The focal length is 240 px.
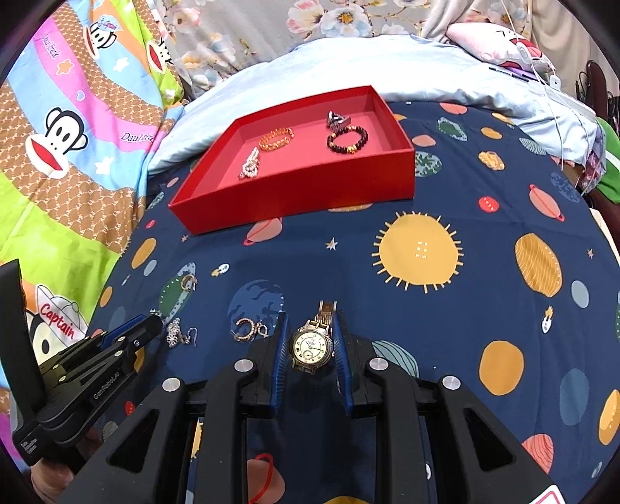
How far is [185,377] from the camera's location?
15.9 cm

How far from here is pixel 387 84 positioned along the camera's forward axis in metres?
0.330

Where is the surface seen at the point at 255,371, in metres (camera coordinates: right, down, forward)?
(-0.019, 0.037, 0.074)

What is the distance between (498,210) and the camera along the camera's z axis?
0.164 metres

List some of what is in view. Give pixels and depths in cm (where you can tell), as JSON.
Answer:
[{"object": "watch", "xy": [312, 345], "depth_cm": 11.0}, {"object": "bed", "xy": [445, 194], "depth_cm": 19.0}, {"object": "orange bead bracelet", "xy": [276, 138]}, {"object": "dark bead bracelet", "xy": [347, 140]}, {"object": "pale pearl strand", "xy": [250, 164]}, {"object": "red tray", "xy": [302, 194], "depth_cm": 20.3}]

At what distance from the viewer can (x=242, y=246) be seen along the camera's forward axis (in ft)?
0.732

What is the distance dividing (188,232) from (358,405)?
27.6cm

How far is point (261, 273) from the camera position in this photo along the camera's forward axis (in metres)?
0.198

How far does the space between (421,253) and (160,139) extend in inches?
26.47

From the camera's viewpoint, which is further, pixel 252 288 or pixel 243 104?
pixel 243 104

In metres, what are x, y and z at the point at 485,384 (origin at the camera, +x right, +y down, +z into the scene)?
(0.104, 0.074, 0.101)

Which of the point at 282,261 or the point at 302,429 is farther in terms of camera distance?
the point at 282,261

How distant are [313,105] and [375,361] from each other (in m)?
0.386

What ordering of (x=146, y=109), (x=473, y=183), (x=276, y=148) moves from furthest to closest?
(x=146, y=109), (x=276, y=148), (x=473, y=183)

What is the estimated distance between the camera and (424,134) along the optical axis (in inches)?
10.11

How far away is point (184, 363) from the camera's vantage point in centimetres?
16.7

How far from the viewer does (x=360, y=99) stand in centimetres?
31.8

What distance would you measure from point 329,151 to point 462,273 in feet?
0.715
